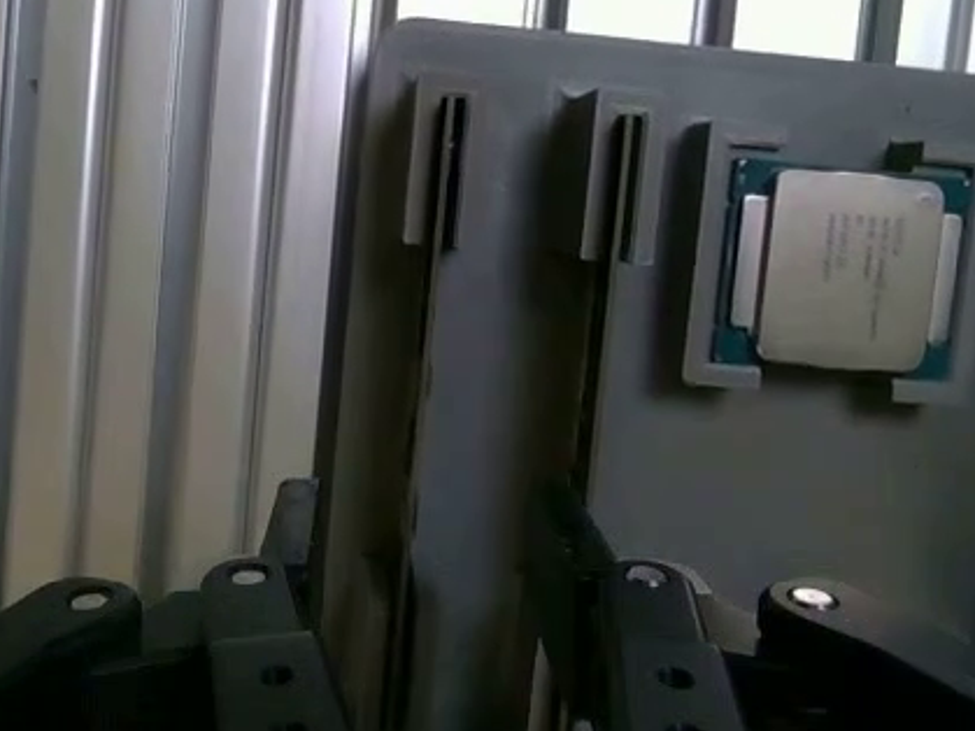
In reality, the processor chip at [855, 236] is 38 mm wide.
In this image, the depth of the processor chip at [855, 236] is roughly 196 mm.
